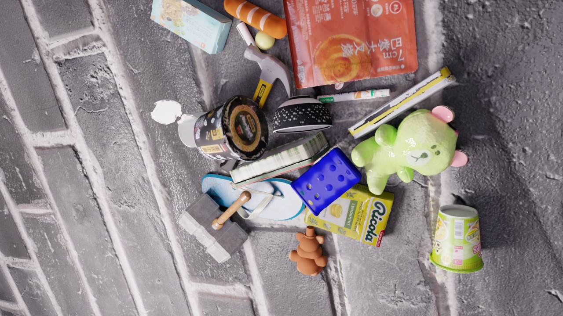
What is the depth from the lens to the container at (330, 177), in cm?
80.9
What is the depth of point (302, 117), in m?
0.781
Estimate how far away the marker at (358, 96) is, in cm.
80.1
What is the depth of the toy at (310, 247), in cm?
97.1
